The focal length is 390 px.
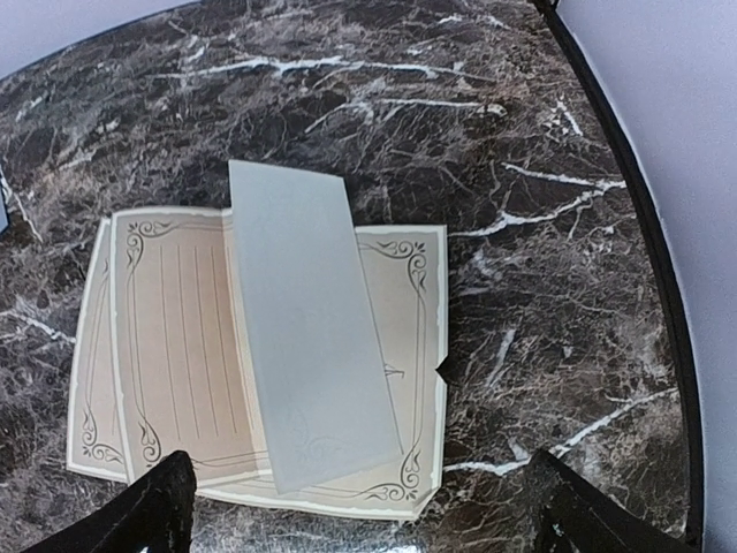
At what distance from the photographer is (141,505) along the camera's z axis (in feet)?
0.217

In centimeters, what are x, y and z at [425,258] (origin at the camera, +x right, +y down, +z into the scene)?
(4.2, -1.2, 24.4)

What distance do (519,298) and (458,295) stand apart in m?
0.044

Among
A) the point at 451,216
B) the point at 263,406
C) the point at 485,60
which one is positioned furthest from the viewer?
the point at 485,60

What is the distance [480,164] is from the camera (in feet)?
0.928

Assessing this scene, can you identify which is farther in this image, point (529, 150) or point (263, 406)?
point (529, 150)

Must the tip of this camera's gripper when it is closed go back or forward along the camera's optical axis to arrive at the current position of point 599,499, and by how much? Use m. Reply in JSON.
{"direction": "back", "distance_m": 0.030}

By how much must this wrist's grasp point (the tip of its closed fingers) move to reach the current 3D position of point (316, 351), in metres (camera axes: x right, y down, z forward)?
(-0.023, -0.012, 0.118)

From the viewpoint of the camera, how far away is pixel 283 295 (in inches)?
8.27

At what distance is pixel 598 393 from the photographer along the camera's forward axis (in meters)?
0.234

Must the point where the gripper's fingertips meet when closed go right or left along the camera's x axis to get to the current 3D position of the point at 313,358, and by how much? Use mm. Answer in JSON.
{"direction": "left", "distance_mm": 24}

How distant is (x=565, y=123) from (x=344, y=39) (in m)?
0.214

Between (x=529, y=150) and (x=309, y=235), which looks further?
(x=529, y=150)

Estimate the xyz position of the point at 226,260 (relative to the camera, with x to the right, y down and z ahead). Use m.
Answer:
(-0.091, -0.011, 0.264)

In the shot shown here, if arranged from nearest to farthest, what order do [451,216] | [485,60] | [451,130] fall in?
1. [451,216]
2. [451,130]
3. [485,60]

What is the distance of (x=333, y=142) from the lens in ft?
0.950

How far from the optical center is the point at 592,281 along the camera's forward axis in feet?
0.841

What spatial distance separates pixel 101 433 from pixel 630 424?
0.376 m

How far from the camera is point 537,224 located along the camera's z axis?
0.269 m

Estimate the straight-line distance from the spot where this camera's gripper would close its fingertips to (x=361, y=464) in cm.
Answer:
11.8

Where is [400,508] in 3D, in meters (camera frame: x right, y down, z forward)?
(0.025, 0.136, 0.205)

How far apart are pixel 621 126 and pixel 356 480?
1.249ft

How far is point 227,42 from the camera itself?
1.075 ft

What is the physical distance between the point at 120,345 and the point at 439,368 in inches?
7.89

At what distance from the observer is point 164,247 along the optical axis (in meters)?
0.242

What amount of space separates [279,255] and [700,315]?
0.338m

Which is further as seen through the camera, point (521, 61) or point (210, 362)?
point (521, 61)
